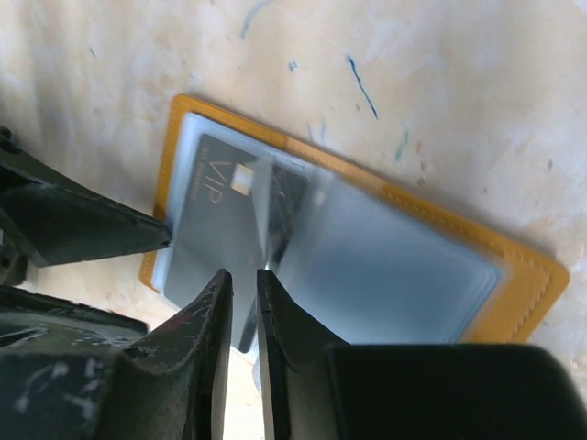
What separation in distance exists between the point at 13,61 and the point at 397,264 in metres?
0.268

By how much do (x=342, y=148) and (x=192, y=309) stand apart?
84mm

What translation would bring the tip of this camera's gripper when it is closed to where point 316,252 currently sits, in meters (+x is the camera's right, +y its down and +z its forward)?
(0.027, -0.008, 0.014)

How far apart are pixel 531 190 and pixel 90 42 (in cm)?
21.7

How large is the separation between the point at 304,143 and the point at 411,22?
54 mm

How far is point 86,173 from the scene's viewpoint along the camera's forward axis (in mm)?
224

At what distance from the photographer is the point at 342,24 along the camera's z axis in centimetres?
14.3

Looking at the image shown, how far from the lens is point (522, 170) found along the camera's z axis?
12.6 cm

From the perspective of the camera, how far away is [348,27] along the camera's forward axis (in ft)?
0.467

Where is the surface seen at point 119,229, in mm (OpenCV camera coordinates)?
(-82, 5, 179)

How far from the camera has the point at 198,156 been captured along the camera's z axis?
17.0 cm

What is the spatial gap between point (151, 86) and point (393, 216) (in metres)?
0.131

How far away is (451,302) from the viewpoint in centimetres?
14.1

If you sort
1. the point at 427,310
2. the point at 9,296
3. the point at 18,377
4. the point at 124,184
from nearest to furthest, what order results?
1. the point at 18,377
2. the point at 9,296
3. the point at 427,310
4. the point at 124,184

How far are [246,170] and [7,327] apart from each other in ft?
0.337

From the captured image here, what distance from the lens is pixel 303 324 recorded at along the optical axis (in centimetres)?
9.1

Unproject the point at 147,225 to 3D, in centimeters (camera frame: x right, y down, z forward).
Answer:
(-6.8, 0.2, 17.9)

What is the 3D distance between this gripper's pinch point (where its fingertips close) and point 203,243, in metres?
0.041

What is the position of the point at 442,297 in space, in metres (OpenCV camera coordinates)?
(0.051, 0.027, 0.142)

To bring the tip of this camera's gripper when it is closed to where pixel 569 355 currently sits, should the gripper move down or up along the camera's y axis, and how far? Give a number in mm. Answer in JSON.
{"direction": "down", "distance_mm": 20}

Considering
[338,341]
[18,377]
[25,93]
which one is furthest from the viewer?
[25,93]

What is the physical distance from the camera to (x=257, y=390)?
19.0 centimetres

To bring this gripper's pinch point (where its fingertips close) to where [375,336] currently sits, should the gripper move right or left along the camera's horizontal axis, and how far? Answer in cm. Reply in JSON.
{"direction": "right", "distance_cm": 4.9}

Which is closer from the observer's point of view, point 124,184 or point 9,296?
point 9,296

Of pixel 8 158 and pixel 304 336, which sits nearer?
pixel 304 336

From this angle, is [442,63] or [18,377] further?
[442,63]

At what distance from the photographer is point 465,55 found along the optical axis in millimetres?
128
